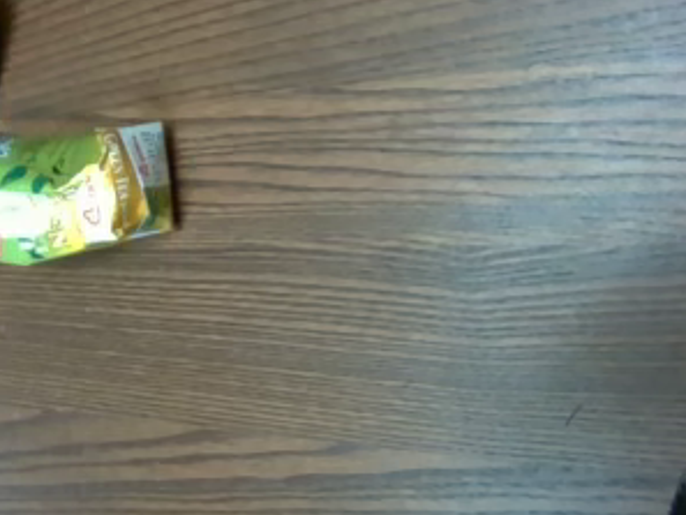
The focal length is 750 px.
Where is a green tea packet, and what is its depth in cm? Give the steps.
Position in the image: (38, 199)
Opposite edges: (41, 139), (54, 256)
Apparent size = √((54 - 41)² + (256 - 139)²) = 118 px
Physical size ≈ 6.0 cm
Distance from the camera = focal length · physical size / apparent size = 750 · 6.0 / 118 = 38.1 cm
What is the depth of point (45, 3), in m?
0.410
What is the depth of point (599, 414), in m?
0.298
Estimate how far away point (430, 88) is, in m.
0.322
